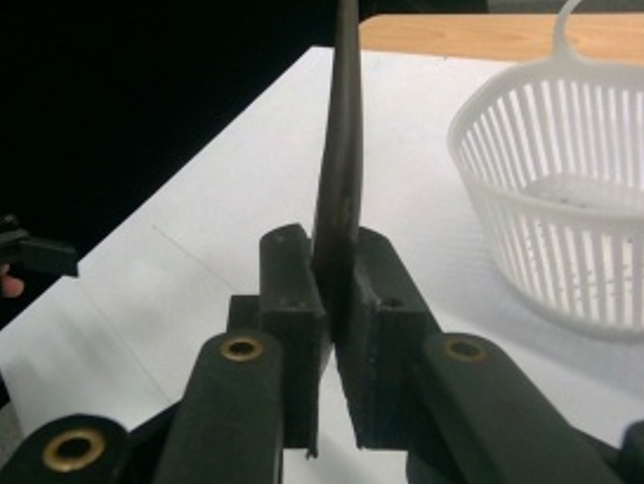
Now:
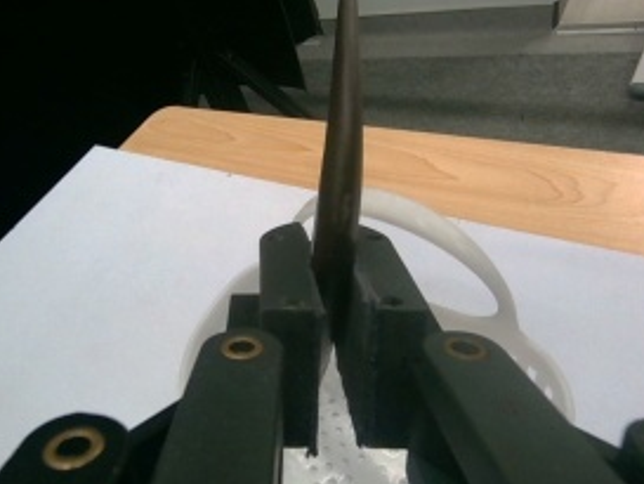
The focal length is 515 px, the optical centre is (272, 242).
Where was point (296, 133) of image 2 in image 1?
[509, 26]
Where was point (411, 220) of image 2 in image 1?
out of view
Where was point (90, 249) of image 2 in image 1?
[315, 121]
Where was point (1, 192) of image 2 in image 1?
[199, 117]
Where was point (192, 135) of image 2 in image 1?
[402, 36]
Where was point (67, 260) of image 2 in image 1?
[295, 130]
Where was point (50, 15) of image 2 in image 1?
out of view
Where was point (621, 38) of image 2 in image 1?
out of view
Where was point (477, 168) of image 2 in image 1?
out of view
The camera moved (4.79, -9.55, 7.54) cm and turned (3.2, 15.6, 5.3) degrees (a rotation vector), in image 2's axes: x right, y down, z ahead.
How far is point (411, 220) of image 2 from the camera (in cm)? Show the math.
In image 1: out of view, so can't triangulate
Depth ≈ 16.1 cm
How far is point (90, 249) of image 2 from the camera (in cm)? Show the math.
In image 1: (315, 121)
Lens distortion: small
With the camera's turn undone = (315, 121) rotated by (-3.2, -15.6, -5.3) degrees = (164, 152)
Shift in y = 152 − 249 = -97 px
Pixels from centre = 152 − 242 = -90 px
Depth = (focal length × move down − pixels from centre × move ahead) ÷ shift = (515 × (-9.55) − (-90) × 7.54) ÷ (-97) = (-4918.25 − (-678.6)) ÷ (-97) = -4239.65 ÷ (-97) = 43.7 cm
